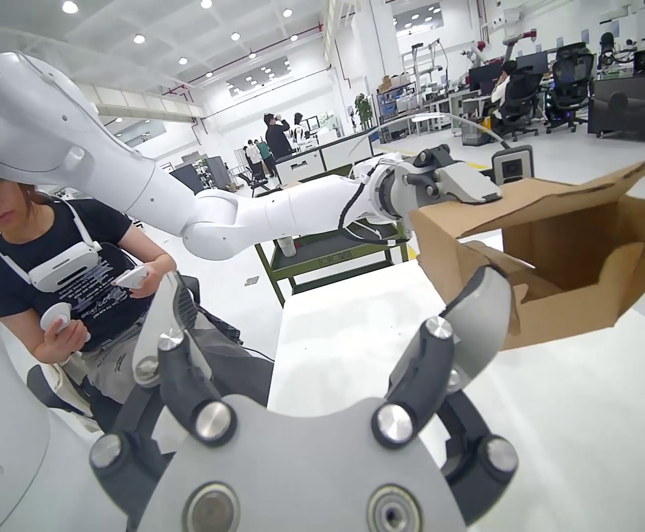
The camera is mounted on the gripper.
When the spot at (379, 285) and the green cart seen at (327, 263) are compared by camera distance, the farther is the green cart seen at (327, 263).
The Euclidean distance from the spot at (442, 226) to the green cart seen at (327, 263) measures 95.7 centimetres.
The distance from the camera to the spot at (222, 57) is 539.0 centimetres.
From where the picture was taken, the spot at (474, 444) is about 6.4 centimetres away.
